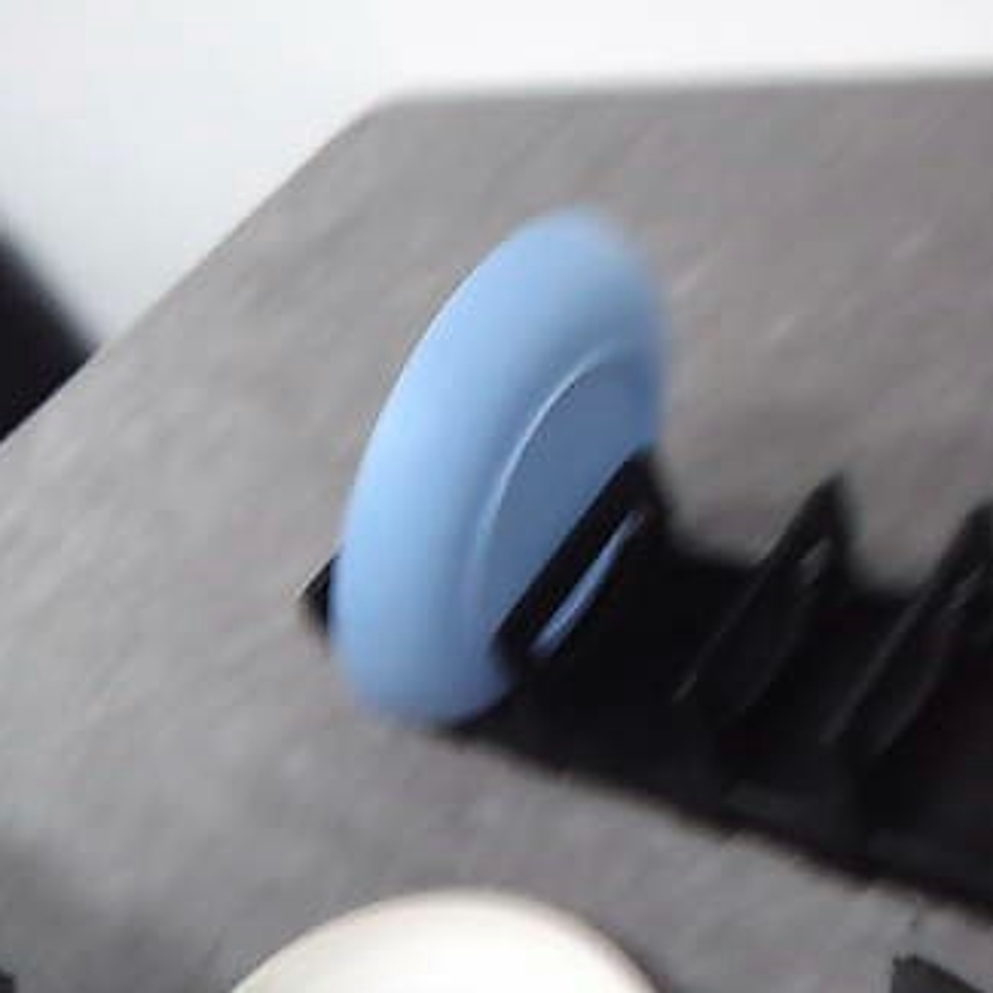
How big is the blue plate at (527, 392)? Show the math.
Physical span ≈ 17.9 cm
Edge pixels: (358, 693), (624, 243)
Span in pixels = √((624 − 358)² + (693 − 243)²) = 523 px
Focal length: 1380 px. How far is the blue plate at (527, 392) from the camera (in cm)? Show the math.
Distance from the camera = focal length × physical span / span in pixels = 1380 × 17.9 / 523 = 47.2 cm
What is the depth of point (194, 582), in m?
0.736
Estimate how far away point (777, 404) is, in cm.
63.3
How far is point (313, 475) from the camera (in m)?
0.758
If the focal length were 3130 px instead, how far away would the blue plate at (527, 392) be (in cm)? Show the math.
Distance from the camera = focal length × physical span / span in pixels = 3130 × 17.9 / 523 = 107.1 cm
